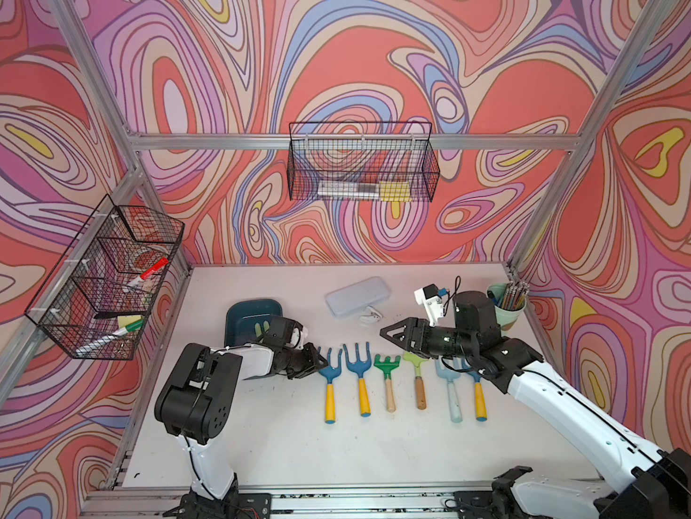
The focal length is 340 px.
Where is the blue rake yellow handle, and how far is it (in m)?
(359, 367), 0.974 m
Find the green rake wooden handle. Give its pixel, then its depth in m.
(387, 366), 0.972 m
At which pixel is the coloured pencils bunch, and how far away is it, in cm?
(515, 291), 91.6 cm
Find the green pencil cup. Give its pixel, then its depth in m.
(497, 288), 0.987 m
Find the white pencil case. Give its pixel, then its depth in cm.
(358, 295), 112.1 cm
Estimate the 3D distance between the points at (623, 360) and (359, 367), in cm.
62.6
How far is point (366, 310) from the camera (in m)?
1.089
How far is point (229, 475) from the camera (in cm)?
65.2
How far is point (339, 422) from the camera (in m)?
0.880
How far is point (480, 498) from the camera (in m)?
0.763
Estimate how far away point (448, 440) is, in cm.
85.6
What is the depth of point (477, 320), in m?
0.580
